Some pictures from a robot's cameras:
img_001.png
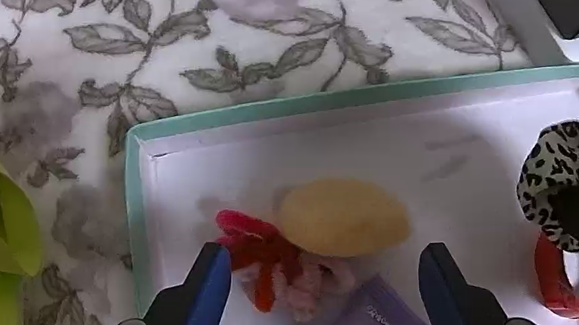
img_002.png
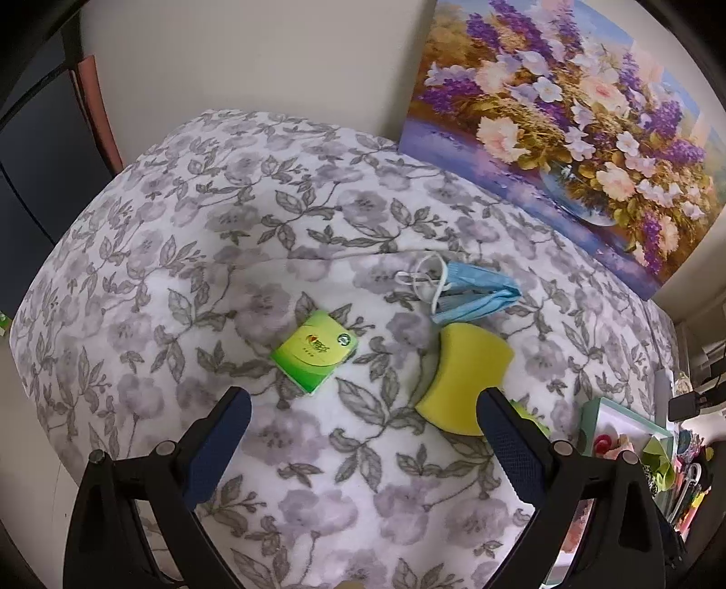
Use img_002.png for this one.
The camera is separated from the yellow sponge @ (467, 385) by 8 in.
